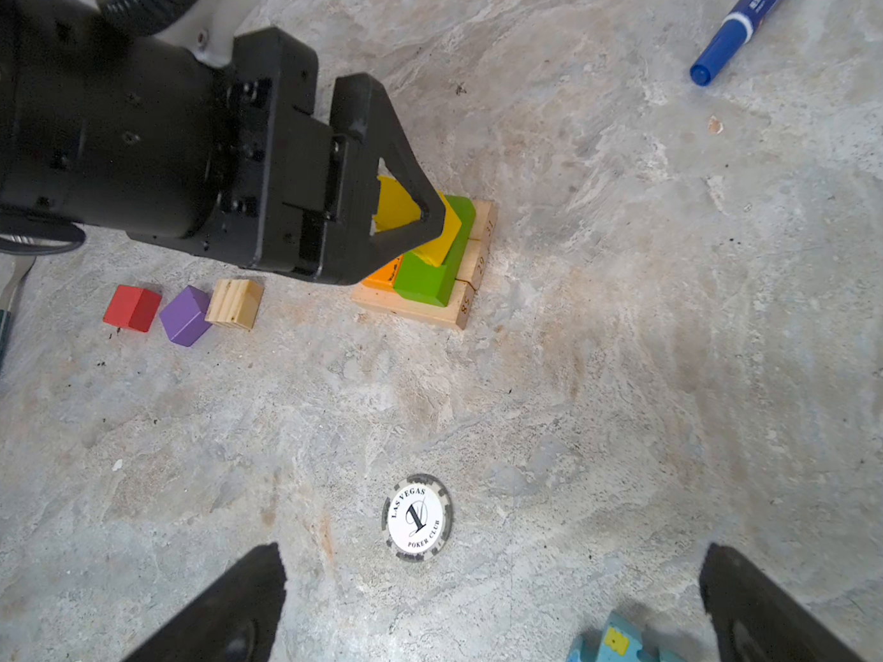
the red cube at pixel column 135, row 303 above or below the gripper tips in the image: above
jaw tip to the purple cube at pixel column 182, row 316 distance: 311 mm
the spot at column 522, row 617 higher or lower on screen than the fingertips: lower
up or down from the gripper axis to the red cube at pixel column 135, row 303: down
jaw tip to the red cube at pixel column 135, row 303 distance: 361 mm
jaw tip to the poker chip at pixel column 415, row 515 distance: 147 mm
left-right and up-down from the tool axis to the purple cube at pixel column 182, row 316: left 216 mm; down 45 mm
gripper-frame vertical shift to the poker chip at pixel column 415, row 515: down 100 mm
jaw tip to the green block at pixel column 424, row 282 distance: 168 mm
